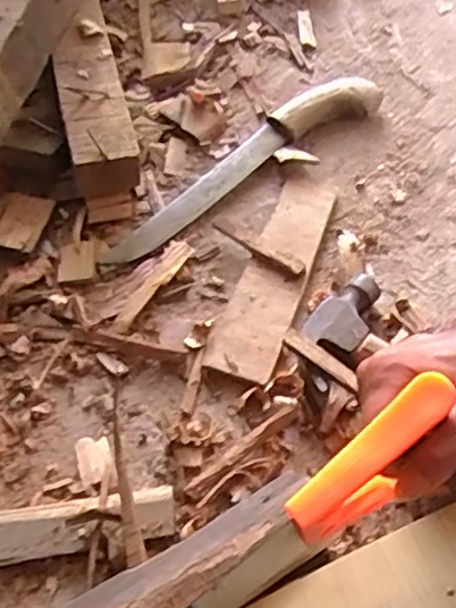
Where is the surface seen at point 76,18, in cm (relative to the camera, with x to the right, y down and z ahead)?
(-16.2, -31.1, 76.2)

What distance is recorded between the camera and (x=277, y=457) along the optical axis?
529 millimetres

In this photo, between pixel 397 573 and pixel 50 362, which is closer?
pixel 397 573

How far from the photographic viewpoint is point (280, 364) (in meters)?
0.578

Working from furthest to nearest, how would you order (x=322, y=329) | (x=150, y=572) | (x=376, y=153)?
(x=376, y=153) > (x=322, y=329) > (x=150, y=572)

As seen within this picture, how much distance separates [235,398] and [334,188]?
25.7 cm

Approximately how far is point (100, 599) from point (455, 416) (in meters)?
0.249

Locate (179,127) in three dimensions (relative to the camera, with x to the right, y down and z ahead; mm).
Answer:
(-50, -191, 747)

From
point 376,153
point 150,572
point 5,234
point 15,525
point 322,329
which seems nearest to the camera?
point 150,572

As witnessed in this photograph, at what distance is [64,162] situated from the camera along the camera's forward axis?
71.8 centimetres

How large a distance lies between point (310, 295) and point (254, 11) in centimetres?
44.5

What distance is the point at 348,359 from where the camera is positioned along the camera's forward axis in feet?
1.828

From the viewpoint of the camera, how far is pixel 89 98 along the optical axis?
2.257 feet

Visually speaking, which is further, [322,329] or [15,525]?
[322,329]

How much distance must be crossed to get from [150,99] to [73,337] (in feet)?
0.994

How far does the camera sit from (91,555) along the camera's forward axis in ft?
1.630

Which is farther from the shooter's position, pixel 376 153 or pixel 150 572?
pixel 376 153

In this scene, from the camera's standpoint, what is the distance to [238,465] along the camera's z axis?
20.64 inches

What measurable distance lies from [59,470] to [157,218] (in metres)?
0.256

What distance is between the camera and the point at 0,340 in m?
0.604

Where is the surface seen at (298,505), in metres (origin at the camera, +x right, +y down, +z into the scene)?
(0.034, 0.094, 0.317)

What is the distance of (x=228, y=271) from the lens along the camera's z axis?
2.130 feet

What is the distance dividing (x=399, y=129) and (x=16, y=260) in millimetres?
429
